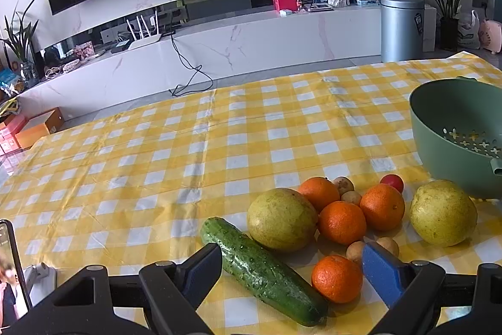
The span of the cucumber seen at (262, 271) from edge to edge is 1.5 inches.
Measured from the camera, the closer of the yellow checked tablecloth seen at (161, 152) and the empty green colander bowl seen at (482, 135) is the empty green colander bowl.
